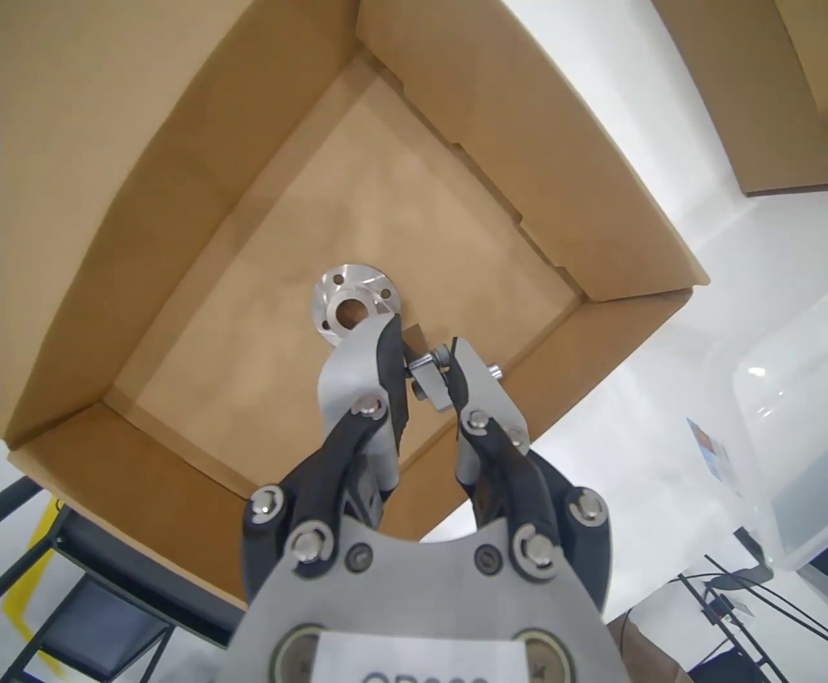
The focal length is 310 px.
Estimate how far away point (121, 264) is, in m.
0.137
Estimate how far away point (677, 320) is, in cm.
21.7
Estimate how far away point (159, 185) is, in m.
0.125
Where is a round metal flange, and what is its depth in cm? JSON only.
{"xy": [352, 292], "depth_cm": 18.7}
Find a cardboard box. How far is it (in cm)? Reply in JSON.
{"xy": [196, 157], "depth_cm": 12.9}
